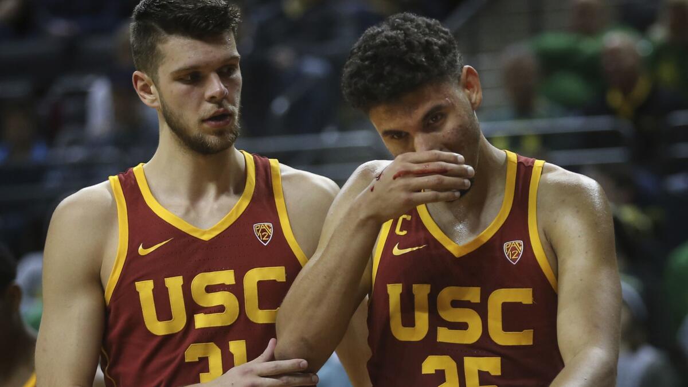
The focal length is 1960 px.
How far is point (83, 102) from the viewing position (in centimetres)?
2236

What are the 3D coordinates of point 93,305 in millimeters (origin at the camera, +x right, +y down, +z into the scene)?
(-886, 398, 6941)

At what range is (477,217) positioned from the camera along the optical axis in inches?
270

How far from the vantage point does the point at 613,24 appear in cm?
1928

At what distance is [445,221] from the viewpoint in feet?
22.7

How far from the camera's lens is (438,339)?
22.0 feet

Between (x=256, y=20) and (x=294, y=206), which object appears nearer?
(x=294, y=206)

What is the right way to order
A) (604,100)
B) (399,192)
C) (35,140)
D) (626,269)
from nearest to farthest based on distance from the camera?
(399,192) < (626,269) < (604,100) < (35,140)

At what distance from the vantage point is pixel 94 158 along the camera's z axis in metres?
18.1

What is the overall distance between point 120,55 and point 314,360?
1413 cm

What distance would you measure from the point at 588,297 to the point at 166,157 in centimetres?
194

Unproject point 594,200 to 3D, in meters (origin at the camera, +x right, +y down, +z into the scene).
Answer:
(0.84, 0.02, 6.56)

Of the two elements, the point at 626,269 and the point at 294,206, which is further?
the point at 626,269

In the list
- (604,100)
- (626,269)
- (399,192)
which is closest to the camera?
(399,192)

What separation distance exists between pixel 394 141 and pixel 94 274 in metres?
1.20

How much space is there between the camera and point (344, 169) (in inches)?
637

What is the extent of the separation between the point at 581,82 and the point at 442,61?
11.0m

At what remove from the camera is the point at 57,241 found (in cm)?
700

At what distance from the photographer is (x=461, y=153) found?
6551 mm

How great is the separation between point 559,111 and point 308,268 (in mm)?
10441

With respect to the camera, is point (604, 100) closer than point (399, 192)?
No

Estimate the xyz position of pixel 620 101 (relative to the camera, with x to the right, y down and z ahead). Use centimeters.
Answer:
(226, -75, 1598)

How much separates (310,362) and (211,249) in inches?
25.7
